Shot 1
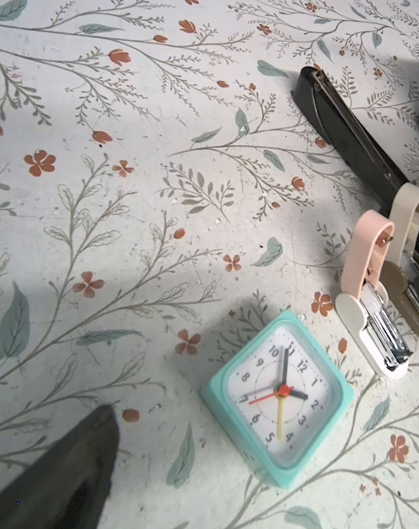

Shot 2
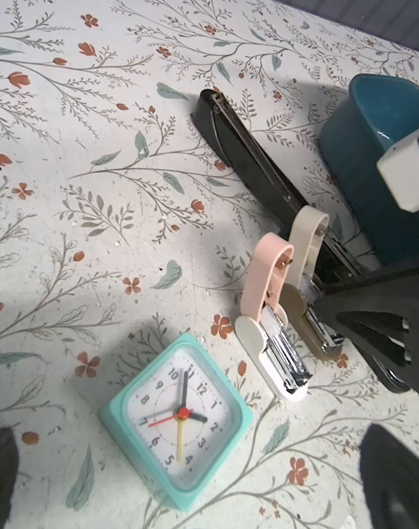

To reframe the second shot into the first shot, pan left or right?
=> Left
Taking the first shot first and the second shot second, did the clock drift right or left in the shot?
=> Left
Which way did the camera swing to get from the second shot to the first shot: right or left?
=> Left
